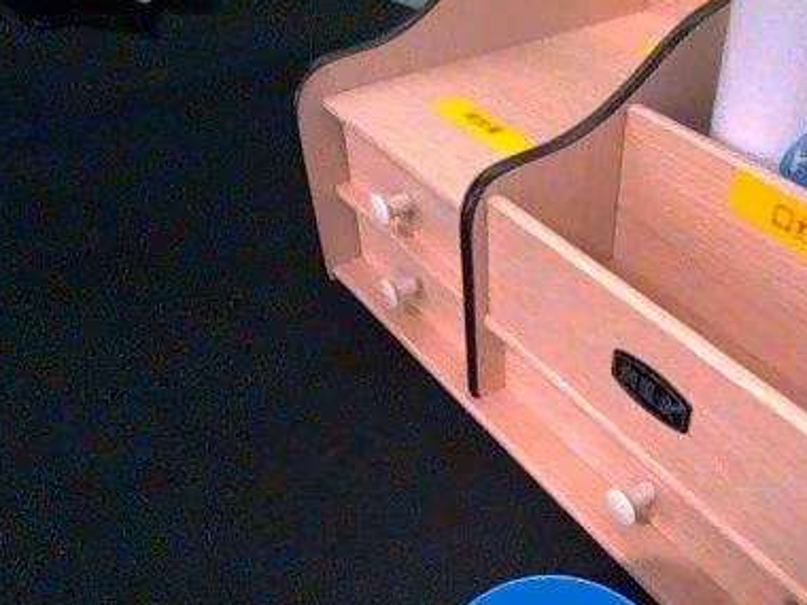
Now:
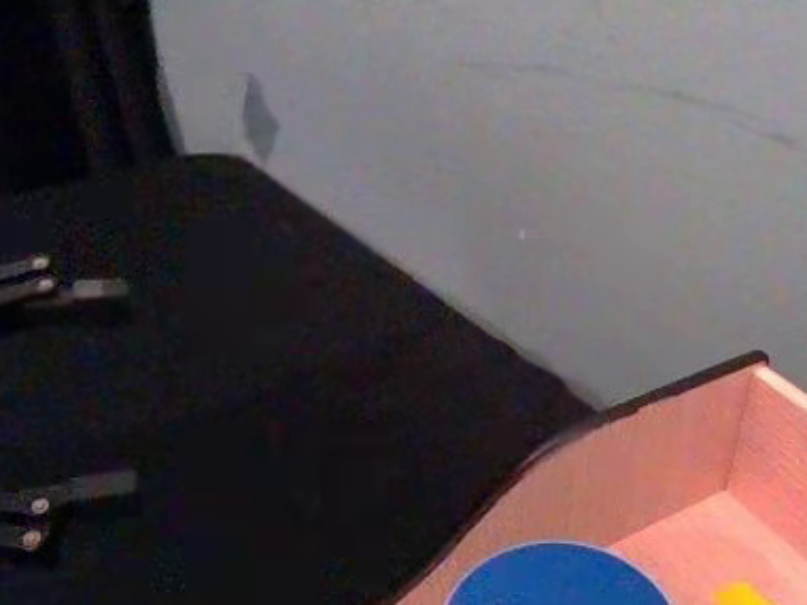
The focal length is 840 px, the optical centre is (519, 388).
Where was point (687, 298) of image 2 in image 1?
out of view
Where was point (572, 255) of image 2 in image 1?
out of view
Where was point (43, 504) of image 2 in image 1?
out of view
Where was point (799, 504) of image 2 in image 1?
out of view
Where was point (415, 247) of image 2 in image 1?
out of view
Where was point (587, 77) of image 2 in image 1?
out of view
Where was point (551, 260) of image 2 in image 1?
out of view
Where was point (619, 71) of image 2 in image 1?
out of view
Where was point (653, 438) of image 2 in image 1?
out of view
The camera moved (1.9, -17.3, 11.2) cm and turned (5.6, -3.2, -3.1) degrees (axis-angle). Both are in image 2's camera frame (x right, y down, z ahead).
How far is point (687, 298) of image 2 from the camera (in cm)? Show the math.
Match in image 1: out of view, so can't triangulate
Estimated depth ~ 38.4 cm
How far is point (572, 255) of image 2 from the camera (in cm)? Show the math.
Match in image 1: out of view, so can't triangulate
Estimated depth ~ 43.7 cm
